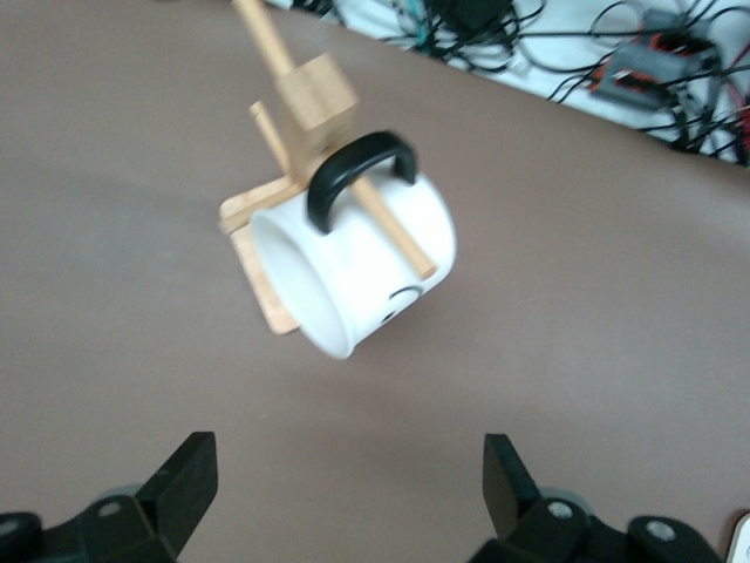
Q1. Report fingertip-to-cup near (350, 263) range.
1) 0.064 metres
2) 0.144 metres
3) 0.096 metres
A1. 3)

